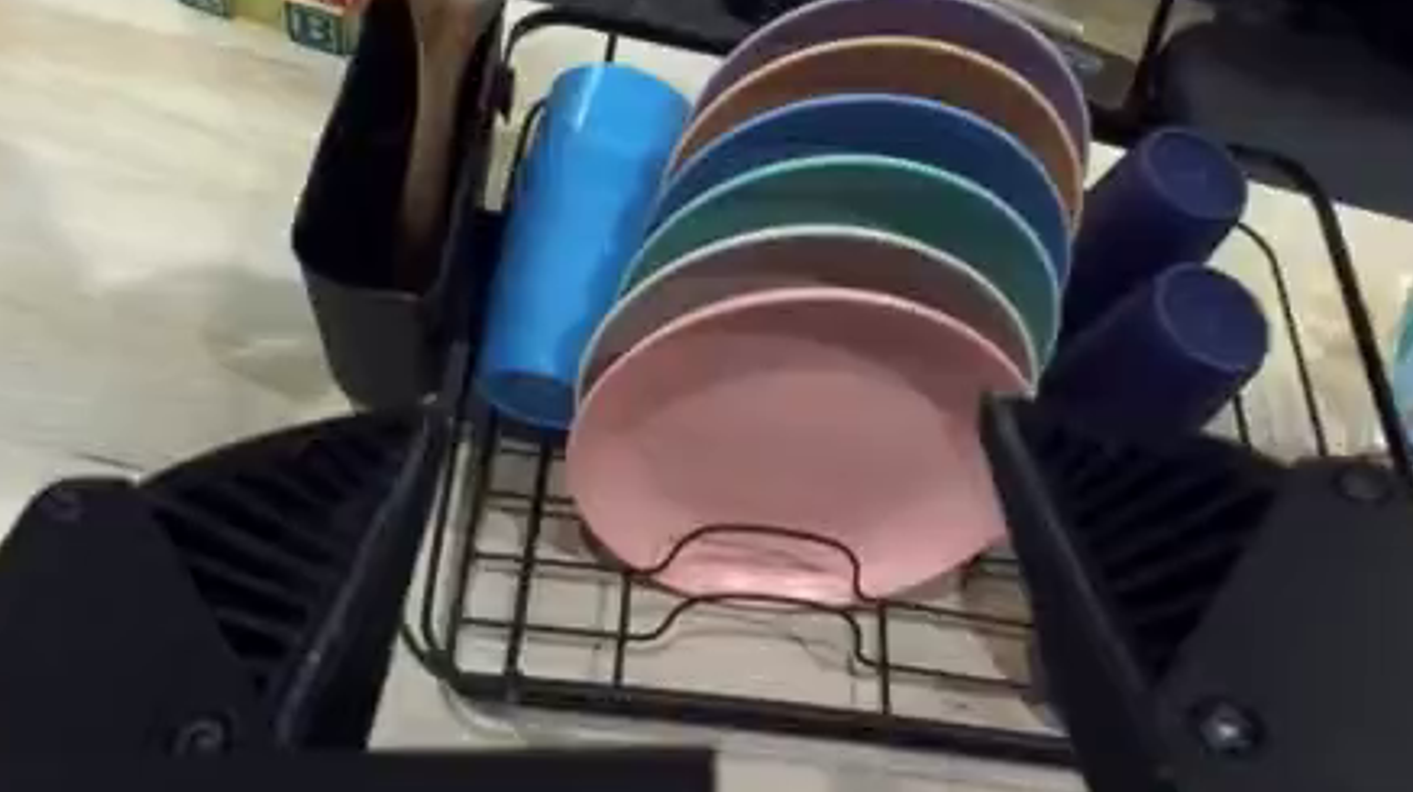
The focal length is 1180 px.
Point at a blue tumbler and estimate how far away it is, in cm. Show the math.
Pixel: (570, 231)
Opposite edges: (500, 411), (628, 66)
Span in the image = √((628 − 500)² + (411 − 66)²) = 368 px
True span ≈ 16.2 cm
Depth = focal length × true span ÷ span in the image = 1180 × 16.2 ÷ 368 = 51.9 cm
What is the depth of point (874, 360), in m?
0.427
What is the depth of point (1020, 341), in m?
0.425
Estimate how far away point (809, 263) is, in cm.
40.1
